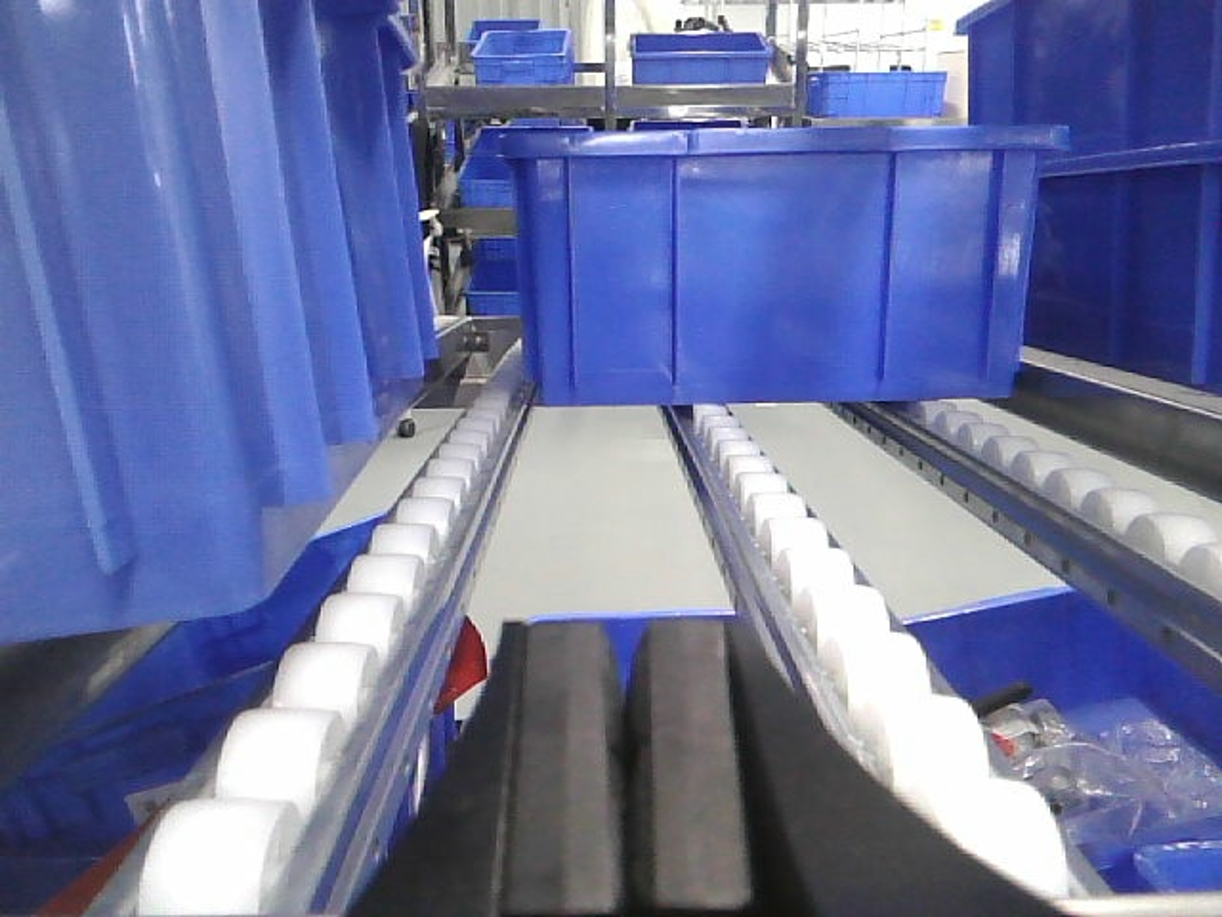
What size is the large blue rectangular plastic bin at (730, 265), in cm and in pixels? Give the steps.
Real size ≈ 32.3 cm
Endpoints: (519, 268), (1027, 261)
Size in the image = √((1027 - 519)² + (268 - 261)²) = 508 px
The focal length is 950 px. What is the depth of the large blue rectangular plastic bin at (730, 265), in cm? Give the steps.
Distance from the camera = focal length × real size / size in the image = 950 × 32.3 / 508 = 60.4 cm
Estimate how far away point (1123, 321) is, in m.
0.709
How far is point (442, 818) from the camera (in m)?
0.077
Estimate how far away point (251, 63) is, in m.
0.246
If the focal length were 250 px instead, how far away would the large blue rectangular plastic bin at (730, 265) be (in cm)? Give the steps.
Distance from the camera = focal length × real size / size in the image = 250 × 32.3 / 508 = 15.9 cm
